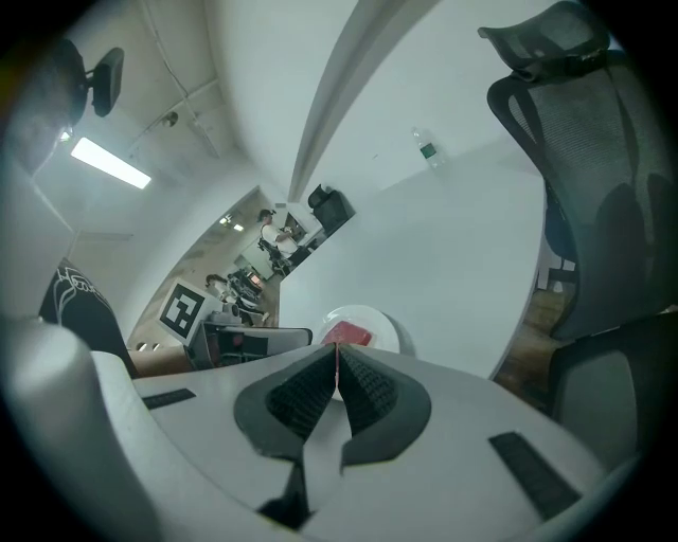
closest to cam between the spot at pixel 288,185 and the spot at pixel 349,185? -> spot at pixel 349,185
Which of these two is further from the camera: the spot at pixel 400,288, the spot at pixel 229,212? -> spot at pixel 229,212
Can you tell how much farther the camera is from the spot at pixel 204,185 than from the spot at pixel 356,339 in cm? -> 199
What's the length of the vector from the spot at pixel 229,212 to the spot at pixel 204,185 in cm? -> 69
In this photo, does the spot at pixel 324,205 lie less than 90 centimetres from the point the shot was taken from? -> no
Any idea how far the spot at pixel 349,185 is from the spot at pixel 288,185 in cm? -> 112
